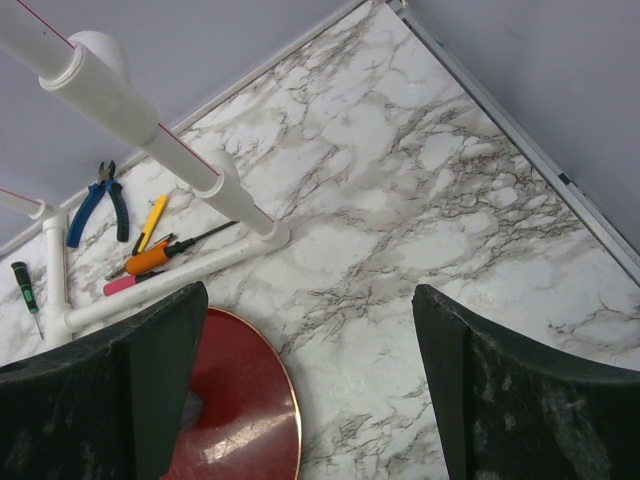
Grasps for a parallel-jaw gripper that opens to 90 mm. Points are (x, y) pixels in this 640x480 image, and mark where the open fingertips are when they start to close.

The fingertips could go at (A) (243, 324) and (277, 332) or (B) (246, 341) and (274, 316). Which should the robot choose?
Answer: B

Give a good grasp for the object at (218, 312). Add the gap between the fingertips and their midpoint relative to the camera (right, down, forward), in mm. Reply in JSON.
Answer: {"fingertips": [[269, 352], [283, 337]], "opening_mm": 25, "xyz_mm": [-56, 122, 468]}

